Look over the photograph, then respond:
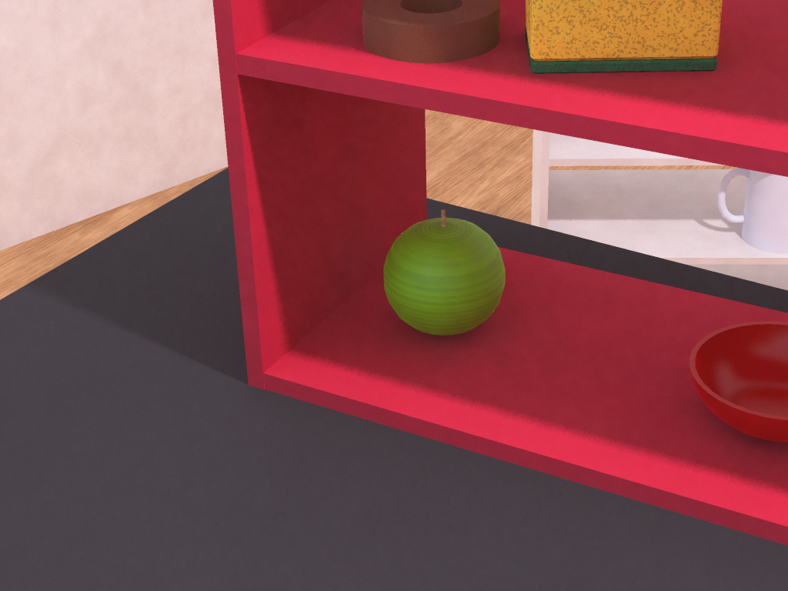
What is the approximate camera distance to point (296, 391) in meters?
0.83

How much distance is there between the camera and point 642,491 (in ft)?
2.41

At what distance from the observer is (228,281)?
3.123ft

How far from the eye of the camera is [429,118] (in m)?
3.33

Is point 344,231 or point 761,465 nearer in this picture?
point 761,465

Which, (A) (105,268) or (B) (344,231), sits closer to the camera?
(B) (344,231)

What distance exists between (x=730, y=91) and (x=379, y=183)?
28.6 centimetres

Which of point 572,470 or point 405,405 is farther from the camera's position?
point 405,405

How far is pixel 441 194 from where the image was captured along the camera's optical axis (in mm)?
2982

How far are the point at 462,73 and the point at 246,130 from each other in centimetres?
12.6

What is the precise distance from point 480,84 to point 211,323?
289mm

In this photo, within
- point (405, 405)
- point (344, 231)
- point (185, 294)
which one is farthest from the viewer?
point (185, 294)

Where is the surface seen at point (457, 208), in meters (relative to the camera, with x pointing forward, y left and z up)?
(1.036, -0.045, 0.062)

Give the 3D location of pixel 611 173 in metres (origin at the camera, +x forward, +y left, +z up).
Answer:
(2.058, -0.308, 0.173)

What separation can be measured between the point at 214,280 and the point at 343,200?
0.13 m

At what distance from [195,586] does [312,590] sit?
0.06 meters

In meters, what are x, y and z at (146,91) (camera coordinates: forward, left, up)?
(2.919, 0.496, 0.410)

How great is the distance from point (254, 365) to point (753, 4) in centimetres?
34.0

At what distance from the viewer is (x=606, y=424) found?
0.78 m

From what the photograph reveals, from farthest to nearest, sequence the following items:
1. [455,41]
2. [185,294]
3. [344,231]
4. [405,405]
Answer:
[185,294] → [344,231] → [405,405] → [455,41]

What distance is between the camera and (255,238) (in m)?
0.79

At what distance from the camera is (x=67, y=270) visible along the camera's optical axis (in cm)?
97.1

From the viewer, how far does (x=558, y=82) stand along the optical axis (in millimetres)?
691
